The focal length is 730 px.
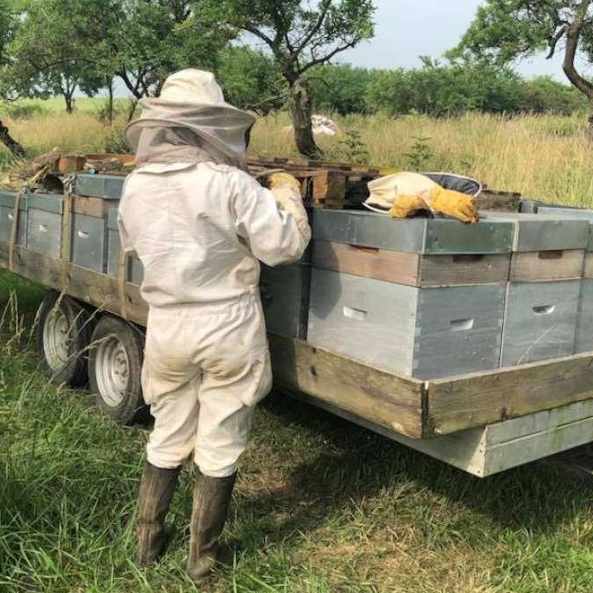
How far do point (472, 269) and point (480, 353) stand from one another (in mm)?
333

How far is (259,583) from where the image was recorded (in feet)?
9.69

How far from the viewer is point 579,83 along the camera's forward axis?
1368cm

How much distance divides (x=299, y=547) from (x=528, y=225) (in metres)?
1.75

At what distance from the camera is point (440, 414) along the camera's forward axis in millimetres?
2510

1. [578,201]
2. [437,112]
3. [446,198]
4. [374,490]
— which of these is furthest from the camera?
[437,112]

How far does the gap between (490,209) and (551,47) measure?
48.2 ft

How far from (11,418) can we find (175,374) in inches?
32.5

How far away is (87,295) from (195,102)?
2083mm

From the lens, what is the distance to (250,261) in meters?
2.92

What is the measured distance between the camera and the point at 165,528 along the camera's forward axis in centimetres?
316

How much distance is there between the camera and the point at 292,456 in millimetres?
4266

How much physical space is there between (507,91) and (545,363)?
142 ft

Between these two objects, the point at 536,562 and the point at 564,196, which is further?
the point at 564,196

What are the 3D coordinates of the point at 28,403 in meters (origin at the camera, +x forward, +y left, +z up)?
(4.28, 1.57, -0.63)

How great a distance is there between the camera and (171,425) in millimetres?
3065

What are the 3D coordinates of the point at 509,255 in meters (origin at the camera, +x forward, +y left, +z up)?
(2.79, -0.83, 0.16)

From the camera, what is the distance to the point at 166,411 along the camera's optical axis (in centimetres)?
306

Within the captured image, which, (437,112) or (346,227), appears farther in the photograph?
(437,112)

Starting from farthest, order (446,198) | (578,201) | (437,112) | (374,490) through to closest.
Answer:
(437,112) → (578,201) → (374,490) → (446,198)

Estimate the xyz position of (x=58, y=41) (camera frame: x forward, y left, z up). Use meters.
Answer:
(16.57, 5.43, 5.84)

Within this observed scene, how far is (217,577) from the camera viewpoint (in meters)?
3.02

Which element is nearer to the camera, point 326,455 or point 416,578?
point 416,578
